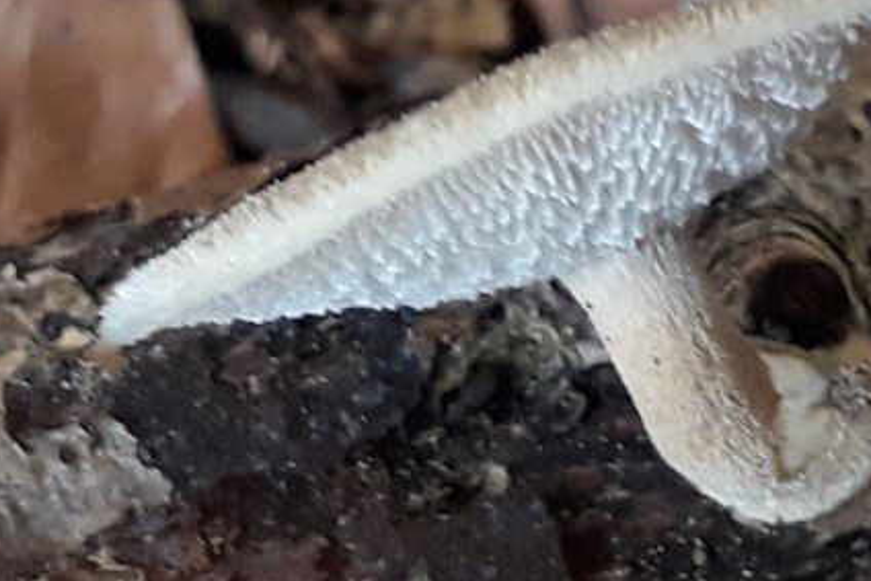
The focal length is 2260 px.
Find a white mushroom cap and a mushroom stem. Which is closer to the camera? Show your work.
White mushroom cap: pixel (539, 159), depth: about 9.9 cm
Mushroom stem: pixel (730, 389), depth: about 12.0 cm
Depths: 9.9 < 12.0
Closer: white mushroom cap
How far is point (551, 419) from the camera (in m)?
0.129
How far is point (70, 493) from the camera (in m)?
0.124
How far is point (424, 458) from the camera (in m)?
0.128
